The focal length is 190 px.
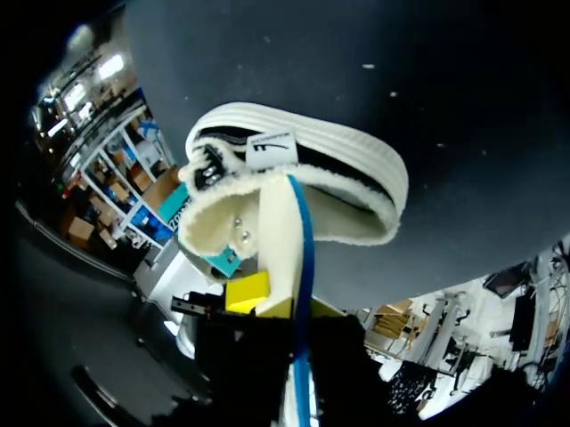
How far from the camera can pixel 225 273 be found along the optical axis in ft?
2.239

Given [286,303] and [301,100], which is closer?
[286,303]

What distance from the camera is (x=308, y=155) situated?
119 millimetres

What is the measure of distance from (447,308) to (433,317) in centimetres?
18.8

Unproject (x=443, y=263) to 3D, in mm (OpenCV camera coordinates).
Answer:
(166, 41, 160)

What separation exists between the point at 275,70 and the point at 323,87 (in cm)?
4.3

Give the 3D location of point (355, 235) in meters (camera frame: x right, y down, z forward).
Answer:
(0.046, 0.006, 0.140)

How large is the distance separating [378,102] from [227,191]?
0.112 m

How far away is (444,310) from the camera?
50.75 inches

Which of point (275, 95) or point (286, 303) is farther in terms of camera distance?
point (275, 95)

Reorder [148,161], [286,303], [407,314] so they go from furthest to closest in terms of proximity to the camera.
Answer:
[407,314]
[148,161]
[286,303]

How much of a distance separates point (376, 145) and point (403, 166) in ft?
0.090

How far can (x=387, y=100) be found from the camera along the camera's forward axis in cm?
8.6

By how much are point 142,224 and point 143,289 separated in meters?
1.666

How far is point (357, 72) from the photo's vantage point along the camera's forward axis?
0.082 meters

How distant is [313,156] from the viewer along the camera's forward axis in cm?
11.9

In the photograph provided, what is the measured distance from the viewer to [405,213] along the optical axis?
0.494ft

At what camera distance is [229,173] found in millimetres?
122

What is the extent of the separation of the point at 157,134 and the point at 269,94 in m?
2.352

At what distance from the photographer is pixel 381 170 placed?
0.349 feet

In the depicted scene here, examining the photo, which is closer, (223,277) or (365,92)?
(365,92)

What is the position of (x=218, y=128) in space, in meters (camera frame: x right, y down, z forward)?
(-0.077, -0.097, 0.154)

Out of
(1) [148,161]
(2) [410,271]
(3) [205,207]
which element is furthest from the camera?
(1) [148,161]
